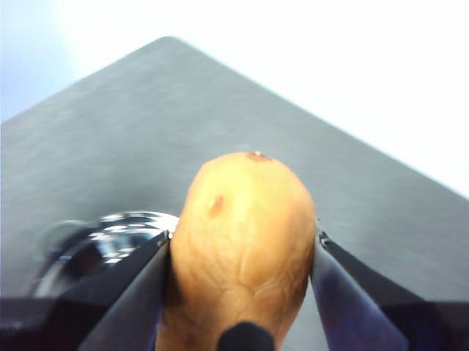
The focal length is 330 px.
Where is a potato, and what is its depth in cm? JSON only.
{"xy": [243, 239], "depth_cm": 9.6}
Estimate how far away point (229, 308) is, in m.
0.10
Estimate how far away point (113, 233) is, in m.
0.44
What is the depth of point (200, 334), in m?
0.10
